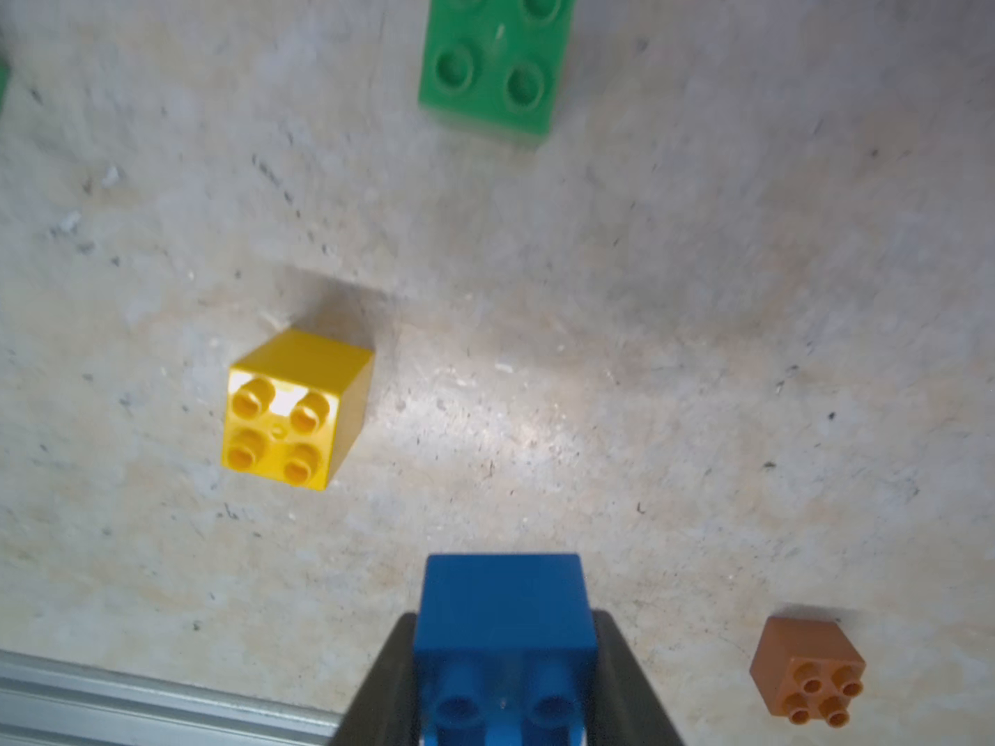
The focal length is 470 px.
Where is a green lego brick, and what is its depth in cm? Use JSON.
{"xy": [500, 7], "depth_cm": 10.1}
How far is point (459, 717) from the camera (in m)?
0.08
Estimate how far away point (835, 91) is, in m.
0.14
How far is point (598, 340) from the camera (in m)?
0.17
